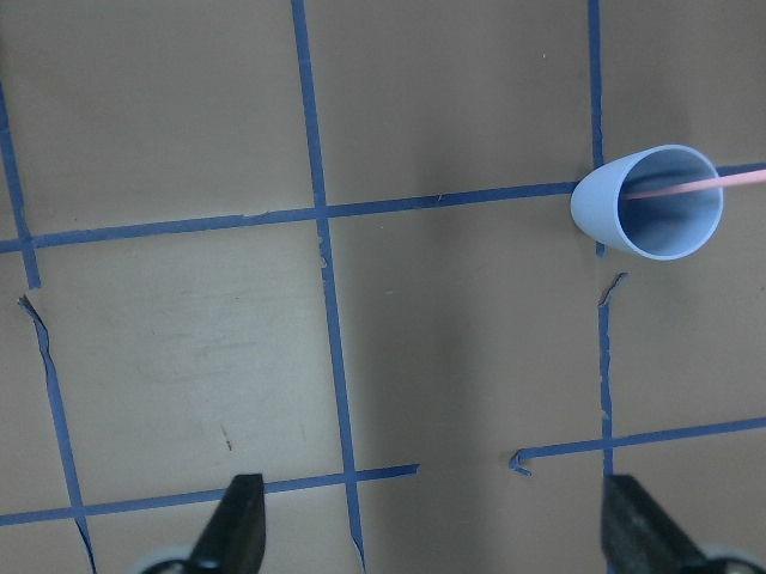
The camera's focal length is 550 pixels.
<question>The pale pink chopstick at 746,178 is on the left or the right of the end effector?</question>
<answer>Right.</answer>
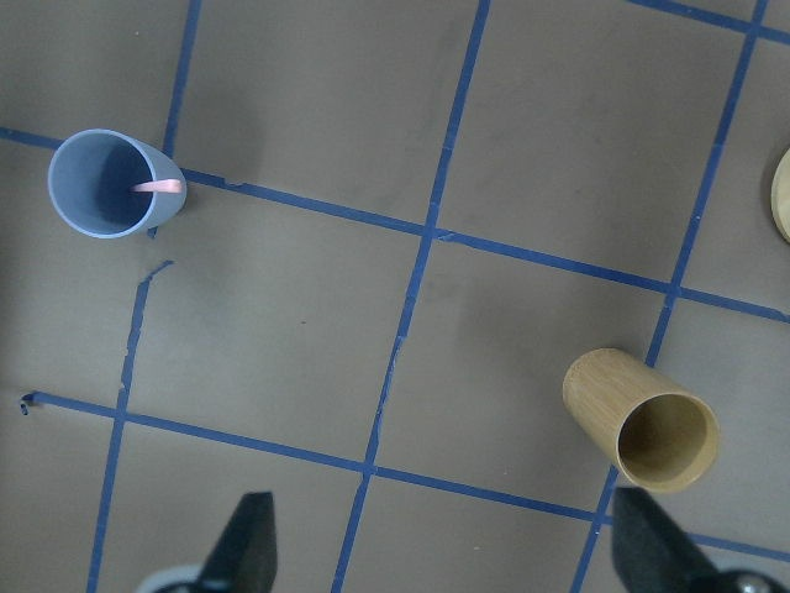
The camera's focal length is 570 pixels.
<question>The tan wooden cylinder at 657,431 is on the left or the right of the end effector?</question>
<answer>Right.</answer>
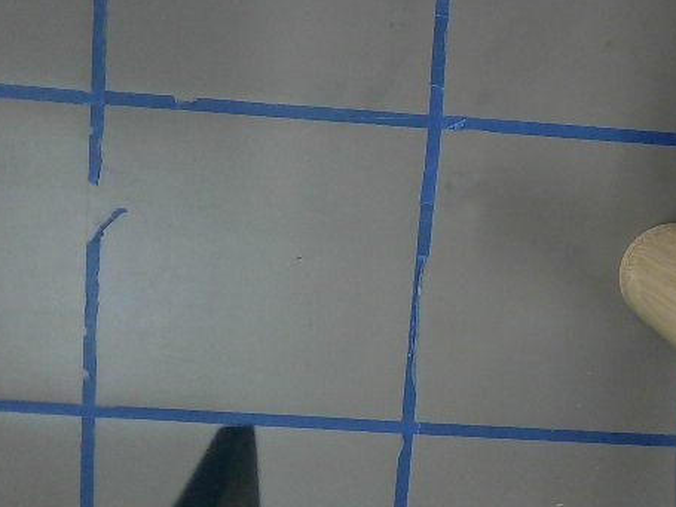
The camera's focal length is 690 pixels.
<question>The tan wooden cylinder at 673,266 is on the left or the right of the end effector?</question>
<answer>Right.</answer>
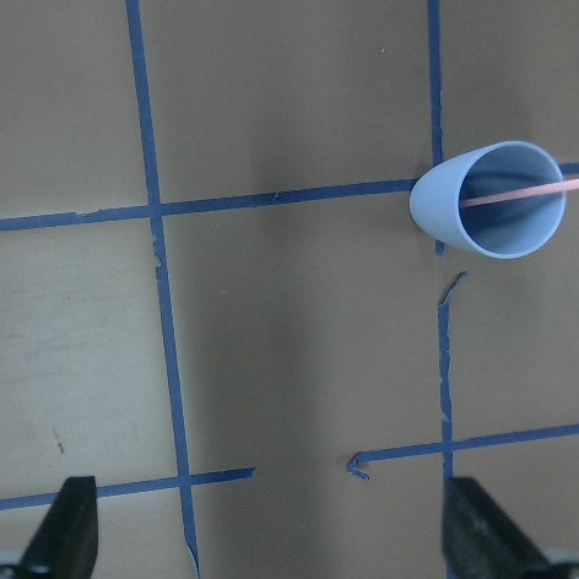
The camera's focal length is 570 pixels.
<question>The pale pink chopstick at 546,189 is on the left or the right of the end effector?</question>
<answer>Right.</answer>
